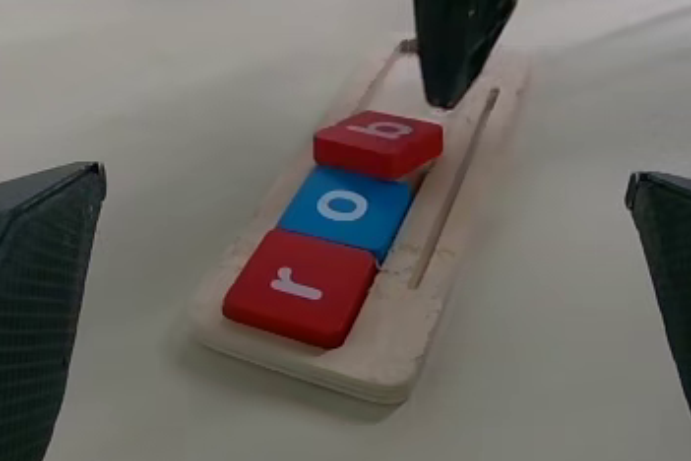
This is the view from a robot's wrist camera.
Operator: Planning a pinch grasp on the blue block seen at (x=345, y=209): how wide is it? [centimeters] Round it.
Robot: about 3 cm
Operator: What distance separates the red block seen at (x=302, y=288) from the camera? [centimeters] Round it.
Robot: about 19 cm
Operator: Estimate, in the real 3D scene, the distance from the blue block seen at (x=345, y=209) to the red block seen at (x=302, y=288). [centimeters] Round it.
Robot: about 3 cm
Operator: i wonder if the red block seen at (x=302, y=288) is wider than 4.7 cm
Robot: no
